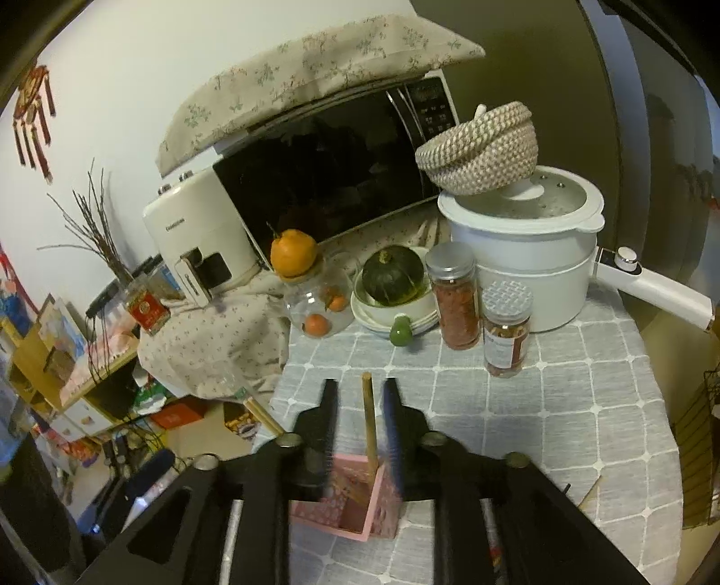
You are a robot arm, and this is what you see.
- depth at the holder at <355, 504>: 26 cm.
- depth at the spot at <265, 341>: 62 cm.
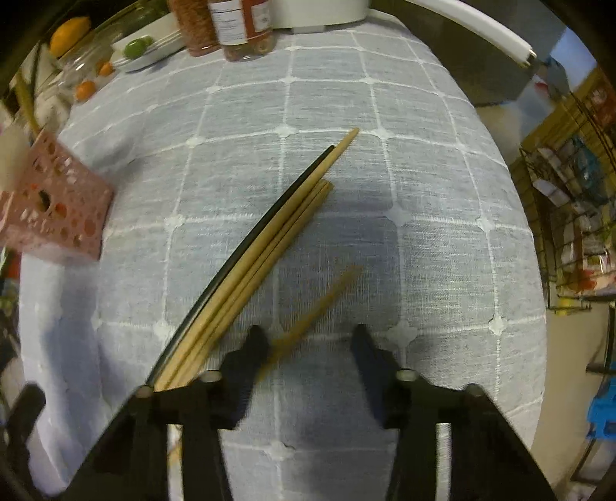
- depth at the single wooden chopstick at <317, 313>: 13 cm.
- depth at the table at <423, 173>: 14 cm.
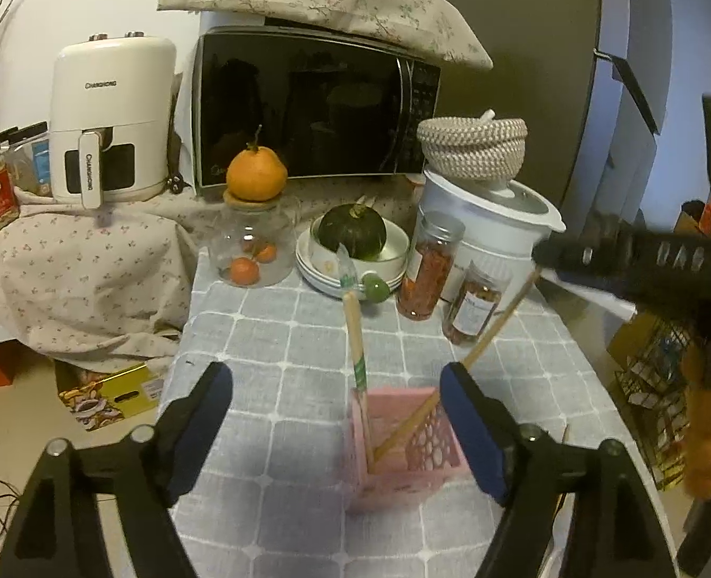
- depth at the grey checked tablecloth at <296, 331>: 40 cm.
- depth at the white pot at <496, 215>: 38 cm.
